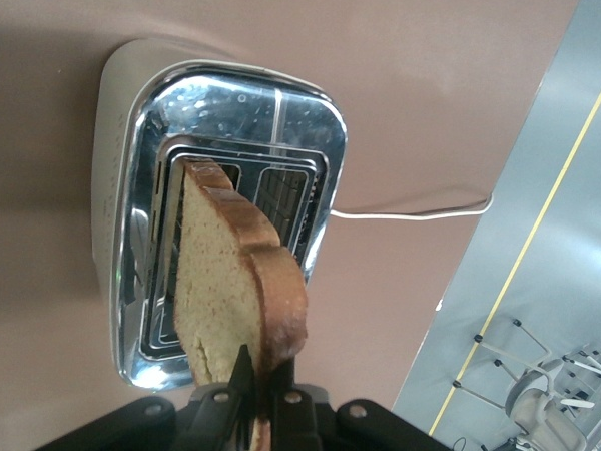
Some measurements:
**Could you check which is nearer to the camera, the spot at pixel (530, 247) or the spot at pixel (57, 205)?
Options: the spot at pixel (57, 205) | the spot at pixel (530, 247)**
the spot at pixel (57, 205)

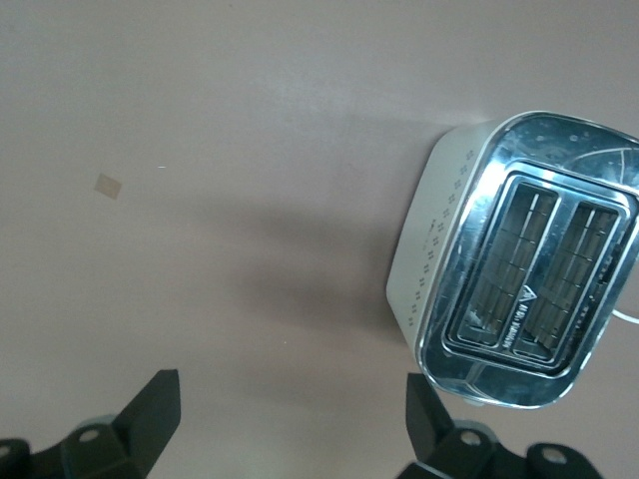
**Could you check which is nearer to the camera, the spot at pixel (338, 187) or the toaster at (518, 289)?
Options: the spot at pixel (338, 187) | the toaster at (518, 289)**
the toaster at (518, 289)

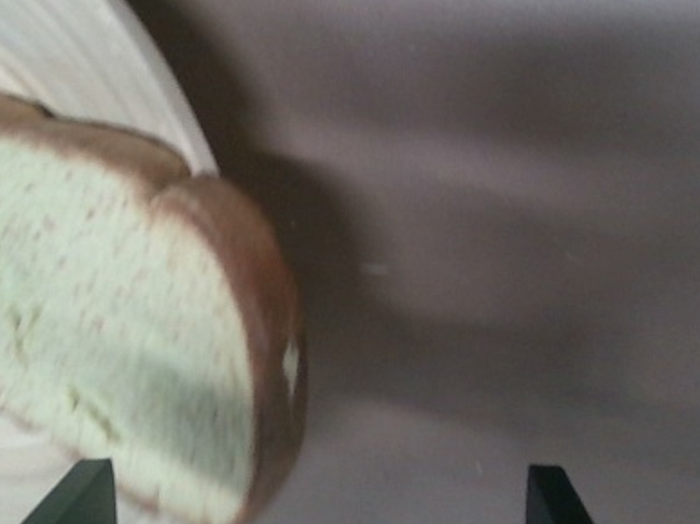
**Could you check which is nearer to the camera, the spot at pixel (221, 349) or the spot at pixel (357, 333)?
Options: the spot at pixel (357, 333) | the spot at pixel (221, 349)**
the spot at pixel (221, 349)

